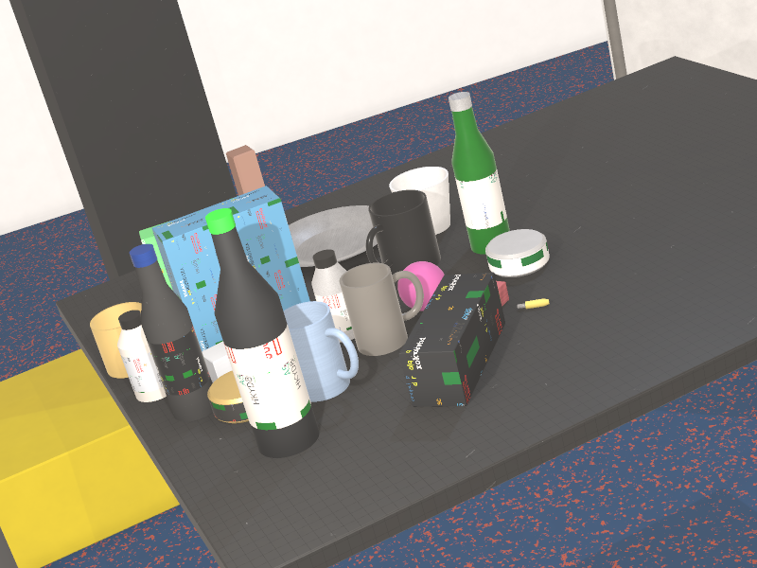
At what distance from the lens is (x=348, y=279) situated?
1.785 m

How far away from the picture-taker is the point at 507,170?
222.2 cm

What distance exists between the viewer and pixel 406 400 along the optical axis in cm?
165.9

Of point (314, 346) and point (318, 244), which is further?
point (318, 244)

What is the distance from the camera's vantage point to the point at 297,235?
2.162m

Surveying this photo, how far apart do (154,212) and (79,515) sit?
2.288ft

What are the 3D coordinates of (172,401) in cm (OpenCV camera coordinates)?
(-26.0, 14.9, 173.3)

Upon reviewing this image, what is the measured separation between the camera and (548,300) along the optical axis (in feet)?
5.854

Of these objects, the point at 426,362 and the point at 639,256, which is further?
the point at 639,256

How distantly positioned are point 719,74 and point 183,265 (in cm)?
109.8

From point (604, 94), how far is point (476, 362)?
0.928 m

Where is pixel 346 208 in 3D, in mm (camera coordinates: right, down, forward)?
(-51, -120, 2189)

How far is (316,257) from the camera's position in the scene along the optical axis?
1802mm

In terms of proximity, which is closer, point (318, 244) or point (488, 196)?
point (488, 196)

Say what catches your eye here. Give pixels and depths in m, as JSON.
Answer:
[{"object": "mug", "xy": [320, 349], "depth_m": 1.678}]

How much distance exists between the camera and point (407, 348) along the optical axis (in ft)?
5.298

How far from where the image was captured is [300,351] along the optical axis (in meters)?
1.677

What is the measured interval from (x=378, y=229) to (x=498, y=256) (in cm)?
17.5
